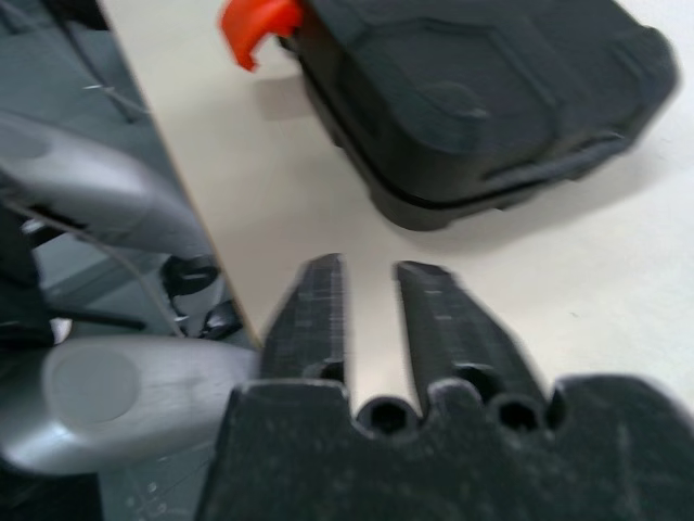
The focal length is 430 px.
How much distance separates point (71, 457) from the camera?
28.8cm

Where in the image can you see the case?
[488, 98]

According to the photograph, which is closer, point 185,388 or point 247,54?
point 247,54

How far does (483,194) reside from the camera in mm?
191

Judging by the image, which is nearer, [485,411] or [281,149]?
[485,411]

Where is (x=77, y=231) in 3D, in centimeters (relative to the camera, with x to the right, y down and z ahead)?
(-28.2, -2.9, 45.0)

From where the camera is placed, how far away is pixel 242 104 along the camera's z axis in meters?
0.236

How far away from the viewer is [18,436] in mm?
276

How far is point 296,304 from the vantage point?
0.082 m

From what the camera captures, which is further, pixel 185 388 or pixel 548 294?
pixel 185 388

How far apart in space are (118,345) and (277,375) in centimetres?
31.5

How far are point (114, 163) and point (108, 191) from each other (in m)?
0.032

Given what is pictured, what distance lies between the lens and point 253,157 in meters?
0.221

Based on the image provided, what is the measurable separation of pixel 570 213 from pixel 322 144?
12.8cm

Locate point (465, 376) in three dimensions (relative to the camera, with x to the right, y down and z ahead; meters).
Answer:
(0.020, 0.019, 0.070)

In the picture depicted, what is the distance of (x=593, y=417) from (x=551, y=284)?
0.146 meters

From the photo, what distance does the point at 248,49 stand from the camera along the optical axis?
20.9 centimetres

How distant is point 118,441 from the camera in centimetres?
30.5
